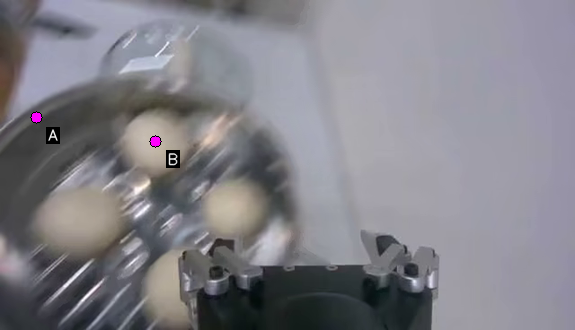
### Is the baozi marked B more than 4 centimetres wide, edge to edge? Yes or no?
Yes.

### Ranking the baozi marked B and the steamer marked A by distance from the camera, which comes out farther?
The baozi, it's more distant.

